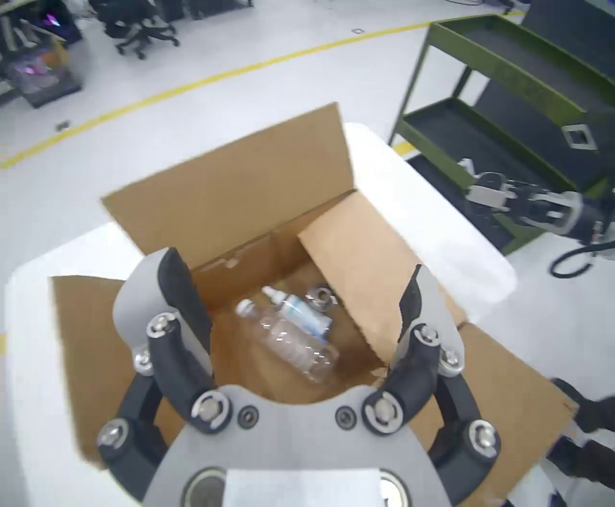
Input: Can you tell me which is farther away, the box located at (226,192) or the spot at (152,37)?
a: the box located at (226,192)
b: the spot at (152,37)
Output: b
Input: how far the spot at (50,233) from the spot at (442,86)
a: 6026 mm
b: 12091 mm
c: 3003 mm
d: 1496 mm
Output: c
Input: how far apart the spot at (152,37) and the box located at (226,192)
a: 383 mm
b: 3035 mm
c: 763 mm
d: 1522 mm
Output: b
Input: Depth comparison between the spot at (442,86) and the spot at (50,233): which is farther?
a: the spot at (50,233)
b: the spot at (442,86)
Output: b
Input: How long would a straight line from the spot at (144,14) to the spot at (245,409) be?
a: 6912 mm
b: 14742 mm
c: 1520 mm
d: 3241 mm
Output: d
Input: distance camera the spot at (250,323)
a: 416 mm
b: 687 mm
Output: a
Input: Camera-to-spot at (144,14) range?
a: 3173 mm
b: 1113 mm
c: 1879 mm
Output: c
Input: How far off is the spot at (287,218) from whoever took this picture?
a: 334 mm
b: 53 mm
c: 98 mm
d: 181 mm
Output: a
